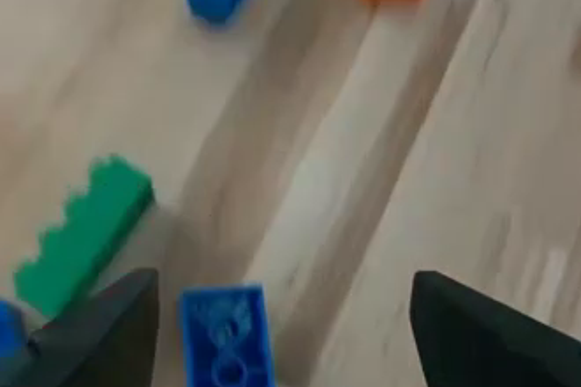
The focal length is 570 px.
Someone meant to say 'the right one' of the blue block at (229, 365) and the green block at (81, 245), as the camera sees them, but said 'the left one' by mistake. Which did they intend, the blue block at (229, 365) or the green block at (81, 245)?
the blue block
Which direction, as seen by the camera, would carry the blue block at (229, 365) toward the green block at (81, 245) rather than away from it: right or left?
left
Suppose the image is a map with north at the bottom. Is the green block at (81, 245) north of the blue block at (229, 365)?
no
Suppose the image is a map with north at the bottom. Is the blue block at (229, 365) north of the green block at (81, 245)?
yes
